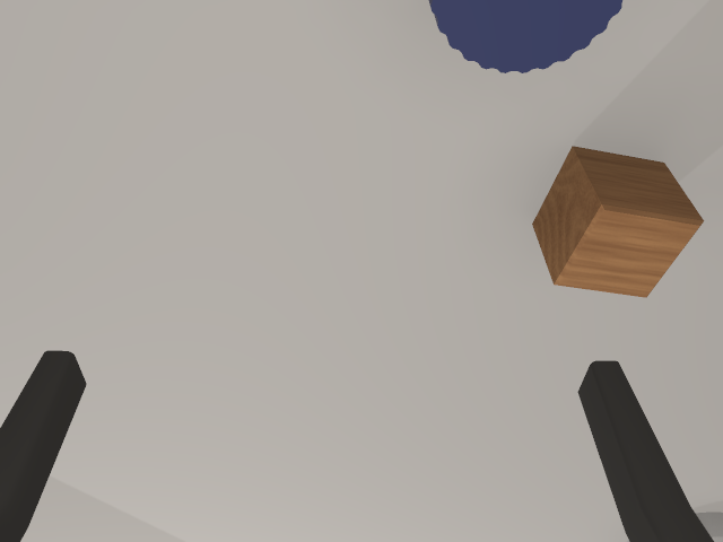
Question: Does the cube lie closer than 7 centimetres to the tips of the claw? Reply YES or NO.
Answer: NO

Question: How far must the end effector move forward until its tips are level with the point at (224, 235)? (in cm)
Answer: roughly 12.8 centimetres

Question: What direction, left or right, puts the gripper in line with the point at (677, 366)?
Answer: right

